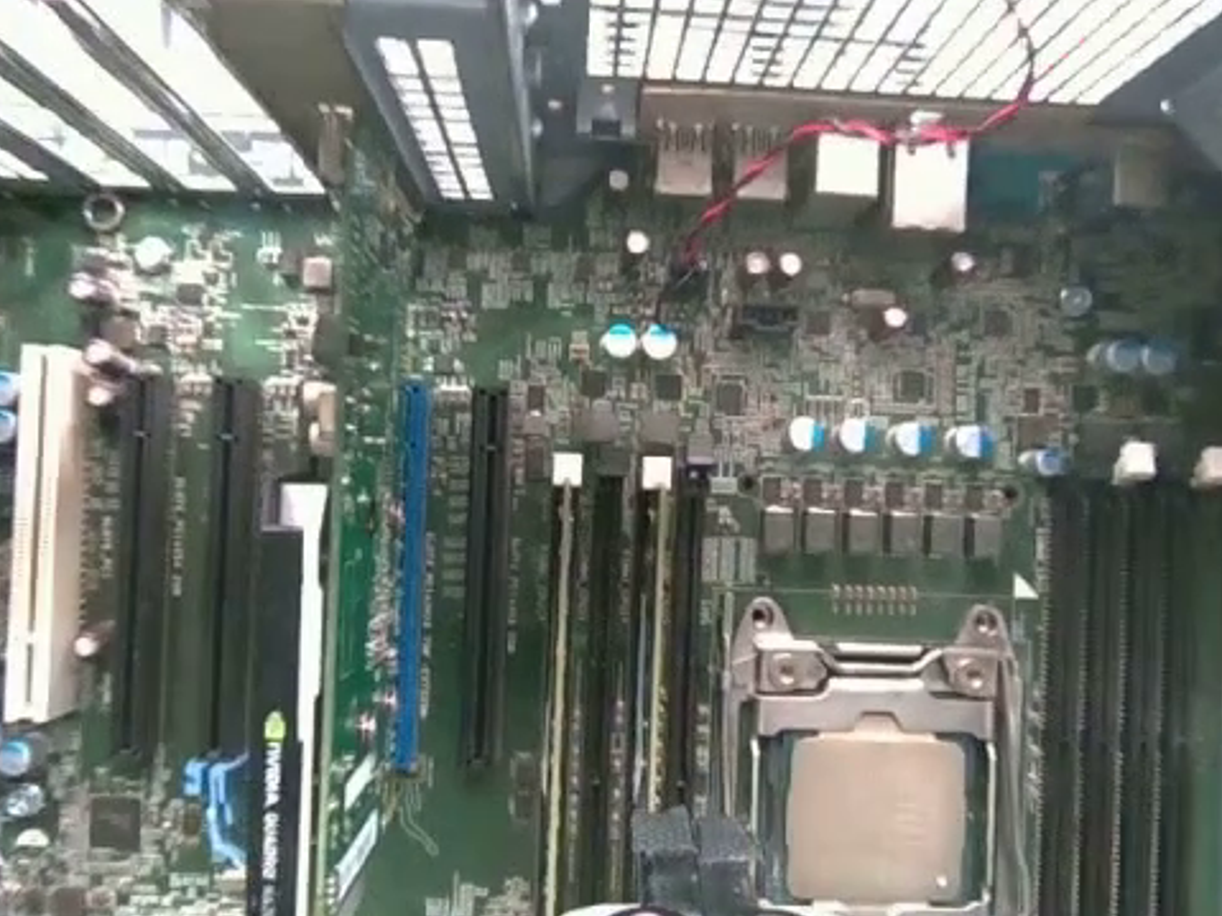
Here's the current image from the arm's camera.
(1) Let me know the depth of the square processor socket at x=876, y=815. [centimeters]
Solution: 24.3 cm.
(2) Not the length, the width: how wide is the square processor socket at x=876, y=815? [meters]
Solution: 0.044 m.
